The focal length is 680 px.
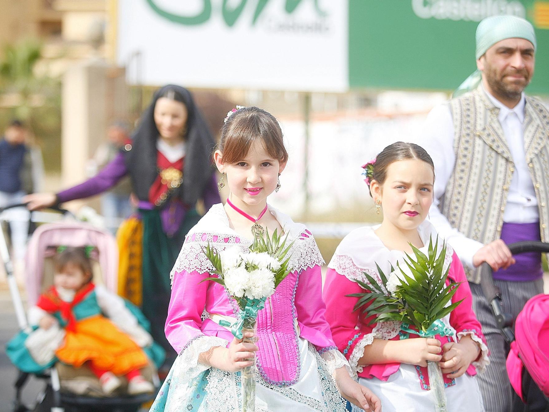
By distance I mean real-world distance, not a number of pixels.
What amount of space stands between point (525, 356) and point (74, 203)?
385 inches

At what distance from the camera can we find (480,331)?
2.94 meters

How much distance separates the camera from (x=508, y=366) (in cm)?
318

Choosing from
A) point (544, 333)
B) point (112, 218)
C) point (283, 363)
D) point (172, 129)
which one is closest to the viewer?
point (283, 363)

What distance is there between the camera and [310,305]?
9.21ft

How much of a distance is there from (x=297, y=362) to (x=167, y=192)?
2.67 metres

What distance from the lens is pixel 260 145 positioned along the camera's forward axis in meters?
2.67

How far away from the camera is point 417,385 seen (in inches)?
109

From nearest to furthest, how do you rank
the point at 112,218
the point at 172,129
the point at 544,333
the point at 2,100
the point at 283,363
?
the point at 283,363, the point at 544,333, the point at 172,129, the point at 112,218, the point at 2,100

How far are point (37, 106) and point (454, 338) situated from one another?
23.4 meters

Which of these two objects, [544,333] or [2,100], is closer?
[544,333]

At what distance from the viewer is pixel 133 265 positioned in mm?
5274

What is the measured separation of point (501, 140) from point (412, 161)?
3.43 ft

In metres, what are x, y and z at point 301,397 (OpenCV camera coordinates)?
(0.10, 0.73, 2.59)

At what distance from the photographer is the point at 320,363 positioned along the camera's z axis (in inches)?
107

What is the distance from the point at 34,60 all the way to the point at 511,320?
82.2 ft

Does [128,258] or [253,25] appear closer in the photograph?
[128,258]

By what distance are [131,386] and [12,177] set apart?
8037mm

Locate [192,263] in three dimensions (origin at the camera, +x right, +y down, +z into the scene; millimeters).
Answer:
(-320, 224, 2634)

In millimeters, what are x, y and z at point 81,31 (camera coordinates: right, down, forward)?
(-9155, -8277, 31939)

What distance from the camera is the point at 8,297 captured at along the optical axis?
32.5 ft

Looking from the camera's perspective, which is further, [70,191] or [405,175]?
[70,191]

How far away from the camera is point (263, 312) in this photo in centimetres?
267
